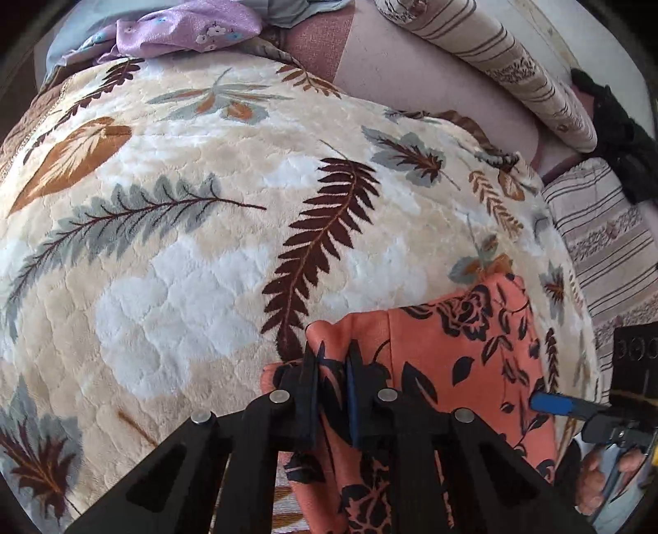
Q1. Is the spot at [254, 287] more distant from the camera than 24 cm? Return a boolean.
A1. false

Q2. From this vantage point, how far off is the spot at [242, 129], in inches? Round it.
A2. 8 in

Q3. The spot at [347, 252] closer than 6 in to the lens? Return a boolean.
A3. false

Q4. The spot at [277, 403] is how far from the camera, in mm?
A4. 73 mm

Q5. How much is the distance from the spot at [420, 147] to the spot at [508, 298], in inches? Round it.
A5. 10 in

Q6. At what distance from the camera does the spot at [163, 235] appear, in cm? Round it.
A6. 14 cm

